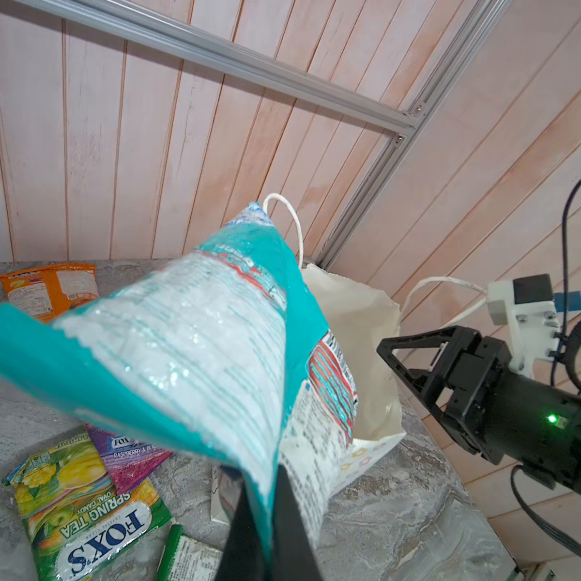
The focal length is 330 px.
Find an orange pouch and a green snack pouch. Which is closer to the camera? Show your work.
Orange pouch: at (46, 291), depth ≈ 48.3 cm
Green snack pouch: at (82, 521), depth ≈ 34.8 cm
Compare the depths: 34.8 < 48.3
Closer: green snack pouch
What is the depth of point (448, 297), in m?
0.671
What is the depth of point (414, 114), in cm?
65.6
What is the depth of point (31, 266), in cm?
53.9
